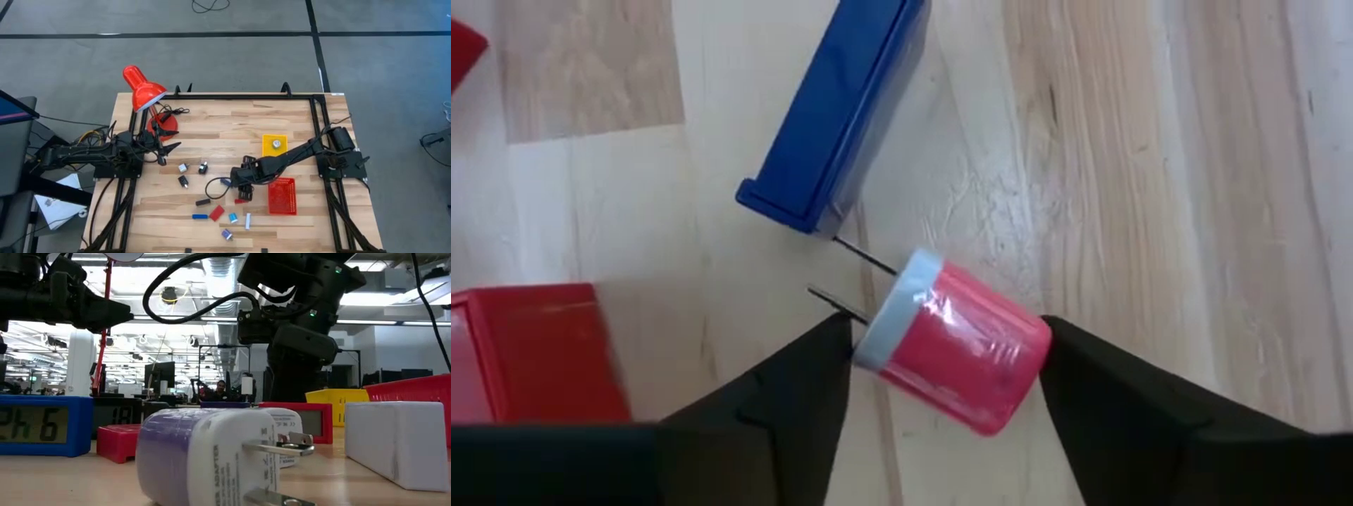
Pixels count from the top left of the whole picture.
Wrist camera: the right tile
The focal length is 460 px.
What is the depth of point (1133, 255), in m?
0.122
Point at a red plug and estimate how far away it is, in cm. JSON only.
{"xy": [954, 341], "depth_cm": 8.5}
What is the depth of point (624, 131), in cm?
12.0
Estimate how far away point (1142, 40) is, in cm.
12.3
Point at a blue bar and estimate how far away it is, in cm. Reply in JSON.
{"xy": [842, 117], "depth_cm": 8.7}
